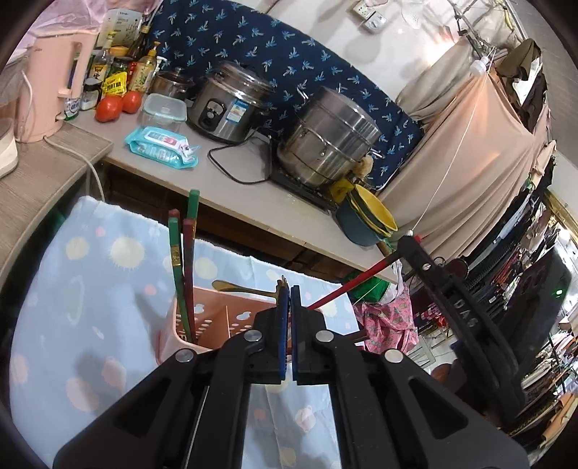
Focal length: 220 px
nearer item, the point at <149, 270> vs the point at <407, 300>: The point at <149, 270>.
dist the point at <219, 204> to the point at <151, 191>: 24 centimeters.
dist the point at <357, 263> to the point at <407, 300>: 60 centimeters.
depth at the point at <219, 204>: 50 centimeters.
the point at <269, 78> distance from lens: 78 centimeters.
nearer item, the point at <151, 191> vs the point at <264, 189>: The point at <151, 191>.
camera depth of the point at <357, 263>: 72 centimeters.
